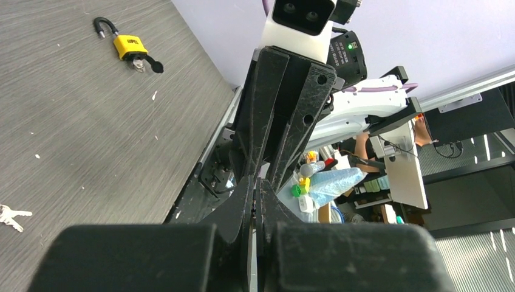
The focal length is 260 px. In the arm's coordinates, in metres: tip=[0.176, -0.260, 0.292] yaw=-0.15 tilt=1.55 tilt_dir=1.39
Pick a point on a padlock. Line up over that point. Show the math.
Padlock: at (129, 47)
Going straight down, the gripper lands at: (34, 257)
Error right in the picture: about -0.021 m (measured parallel to the ground, though from here the point appears right of the landing spot)
Error up in the picture: about 0.343 m
Picture right, in the arm's axes = (cos(yaw), sin(yaw)) = (cos(-0.15), sin(-0.15)) = (0.989, -0.149)
Picture up, in the arm's axes = (-sin(yaw), cos(yaw)) = (0.149, 0.989)
Move = error right * picture right + error up * picture up = -0.021 * (0.989, -0.149) + 0.343 * (0.149, 0.989) = (0.030, 0.342) m
Goal = tip + move = (0.176, -0.260) + (0.030, 0.342) = (0.206, 0.082) m
Distance to move = sqrt(0.030^2 + 0.342^2) = 0.343 m
Already lined up (within 0.02 m)? 0.343 >= 0.02, so no
